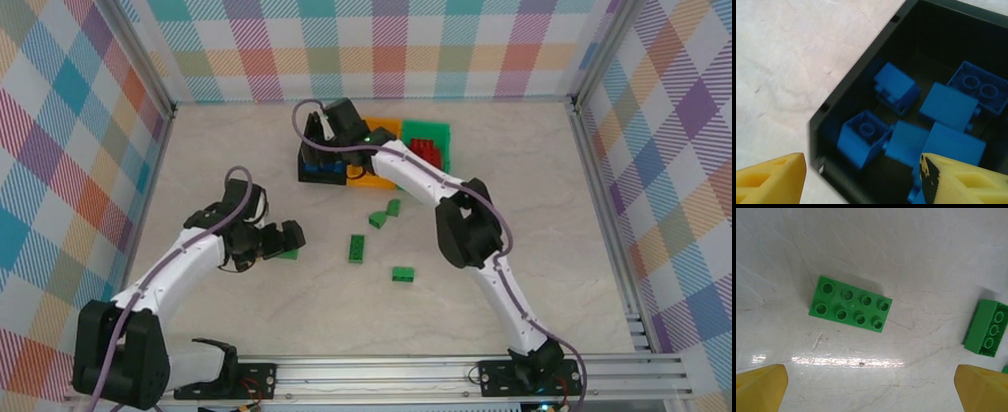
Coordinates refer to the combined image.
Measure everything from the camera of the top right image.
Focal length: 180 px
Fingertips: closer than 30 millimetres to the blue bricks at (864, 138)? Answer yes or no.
no
